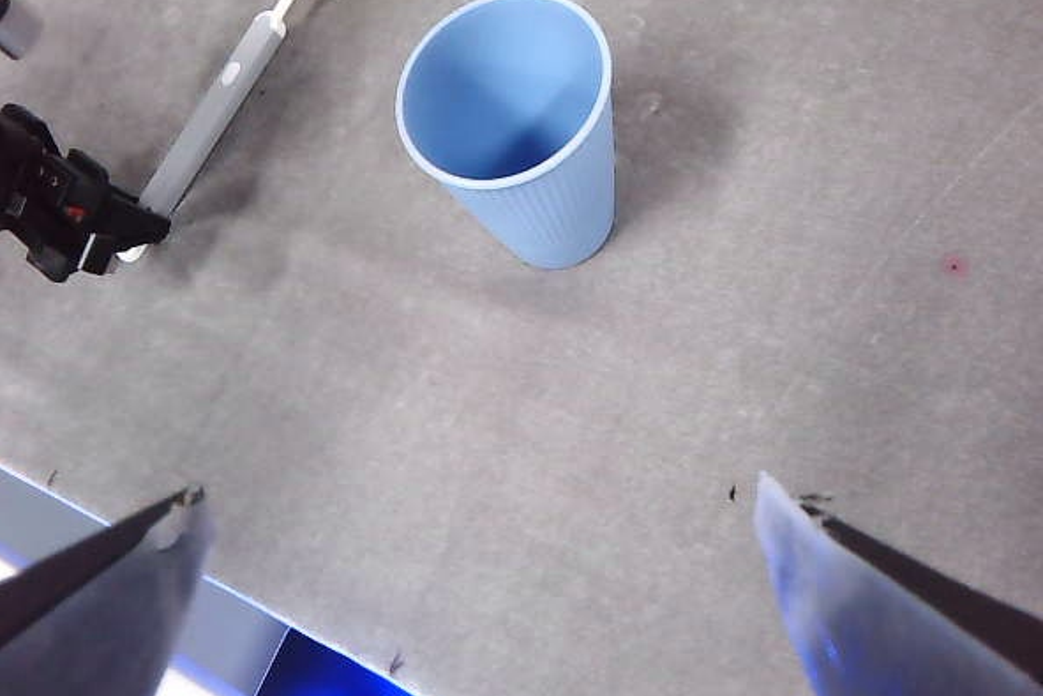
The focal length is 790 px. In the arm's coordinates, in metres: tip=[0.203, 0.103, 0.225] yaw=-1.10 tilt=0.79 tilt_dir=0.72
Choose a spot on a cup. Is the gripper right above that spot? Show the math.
Cup: pixel (514, 129)
Spot straight below the gripper: (615, 611)
Offset right in the image ≈ -0.032 m
Offset up in the image ≈ 0.210 m
Image right, in the arm's axes = (cos(yaw), sin(yaw)) = (cos(-1.10), sin(-1.10)) = (0.454, -0.891)
Image up, in the arm's axes = (-sin(yaw), cos(yaw)) = (0.891, 0.454)
Move = offset right × image right + offset up × image up = -0.032 × (0.454, -0.891) + 0.210 × (0.891, 0.454) = (0.173, 0.124) m
Target = tip + move = (0.203, 0.103) + (0.173, 0.124) = (0.376, 0.227) m
Length of the move = √(0.173² + 0.124²) = 0.213 m
Lined up (within 0.02 m)? 0.213 ≥ 0.02, so no
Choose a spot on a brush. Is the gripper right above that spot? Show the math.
Brush: pixel (223, 101)
Spot straight below the gripper: (615, 611)
Offset right in the image ≈ -0.208 m
Offset up in the image ≈ 0.281 m
Image right, in the arm's axes = (cos(yaw), sin(yaw)) = (cos(-1.10), sin(-1.10)) = (0.454, -0.891)
Image up, in the arm's axes = (-sin(yaw), cos(yaw)) = (0.891, 0.454)
Move = offset right × image right + offset up × image up = -0.208 × (0.454, -0.891) + 0.281 × (0.891, 0.454) = (0.156, 0.313) m
Target = tip + move = (0.203, 0.103) + (0.156, 0.313) = (0.359, 0.416) m
Length of the move = √(0.156² + 0.313²) = 0.350 m
Lined up (within 0.02 m)? 0.350 ≥ 0.02, so no
